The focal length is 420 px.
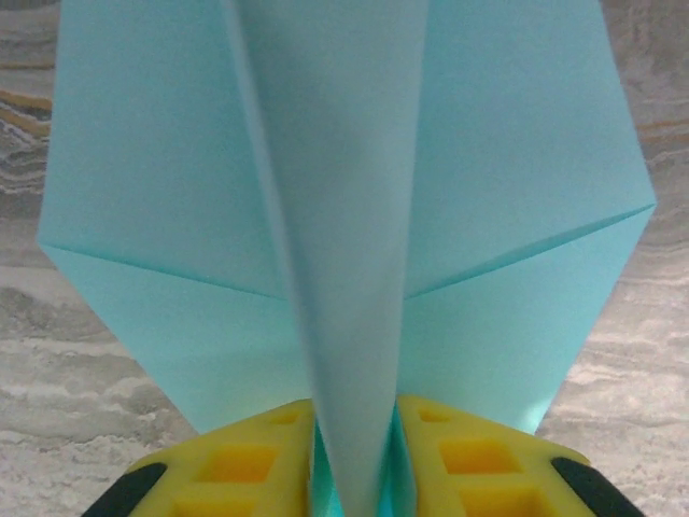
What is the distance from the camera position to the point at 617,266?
0.282ft

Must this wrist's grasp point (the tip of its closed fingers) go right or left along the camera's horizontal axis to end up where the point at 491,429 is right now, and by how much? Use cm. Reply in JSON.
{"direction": "right", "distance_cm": 2.3}

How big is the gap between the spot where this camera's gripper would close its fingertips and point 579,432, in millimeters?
52

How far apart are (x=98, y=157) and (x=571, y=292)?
0.097 metres

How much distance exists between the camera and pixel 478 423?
74mm

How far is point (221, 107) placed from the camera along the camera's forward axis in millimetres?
78

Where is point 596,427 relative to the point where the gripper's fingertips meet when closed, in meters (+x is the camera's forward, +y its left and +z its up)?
(0.003, -0.055, -0.004)

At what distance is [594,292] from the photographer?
87 millimetres

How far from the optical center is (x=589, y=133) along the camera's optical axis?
0.080 m

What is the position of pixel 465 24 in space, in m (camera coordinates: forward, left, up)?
(0.076, -0.021, 0.042)

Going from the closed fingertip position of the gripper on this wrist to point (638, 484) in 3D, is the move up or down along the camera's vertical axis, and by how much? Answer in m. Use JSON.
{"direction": "down", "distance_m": 0.019}

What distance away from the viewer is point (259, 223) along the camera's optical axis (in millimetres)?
82

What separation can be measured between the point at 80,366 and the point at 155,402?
0.017 meters

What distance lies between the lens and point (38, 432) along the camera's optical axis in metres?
0.091

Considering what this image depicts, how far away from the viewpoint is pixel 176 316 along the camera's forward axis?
0.085 meters

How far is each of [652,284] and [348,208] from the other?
0.067 meters

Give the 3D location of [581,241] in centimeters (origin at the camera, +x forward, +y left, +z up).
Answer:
(8.4, -4.6, 0.3)

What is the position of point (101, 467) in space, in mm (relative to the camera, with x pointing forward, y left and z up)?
(93, 55, -46)

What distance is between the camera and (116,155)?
0.260 feet

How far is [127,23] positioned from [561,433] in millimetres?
123

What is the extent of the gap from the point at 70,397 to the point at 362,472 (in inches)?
2.51

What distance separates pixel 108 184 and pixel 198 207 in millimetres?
18
